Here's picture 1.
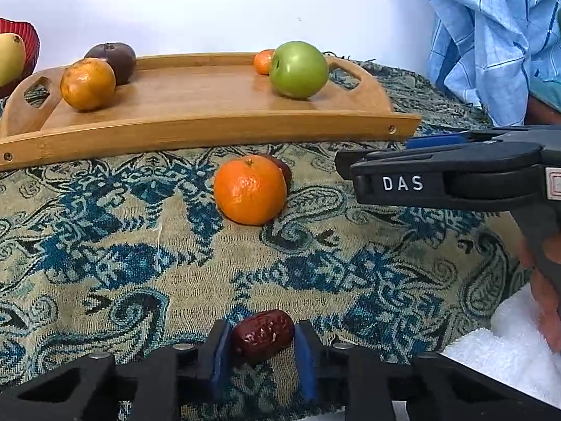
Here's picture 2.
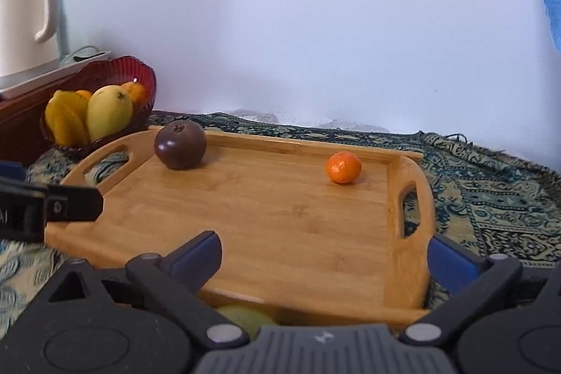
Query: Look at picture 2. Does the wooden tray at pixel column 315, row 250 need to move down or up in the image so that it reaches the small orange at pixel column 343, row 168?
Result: up
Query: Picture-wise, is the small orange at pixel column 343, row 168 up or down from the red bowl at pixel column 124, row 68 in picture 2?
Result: down
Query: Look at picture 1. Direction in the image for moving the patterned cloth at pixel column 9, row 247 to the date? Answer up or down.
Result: down
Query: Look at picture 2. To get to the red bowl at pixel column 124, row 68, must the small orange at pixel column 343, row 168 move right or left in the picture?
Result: left
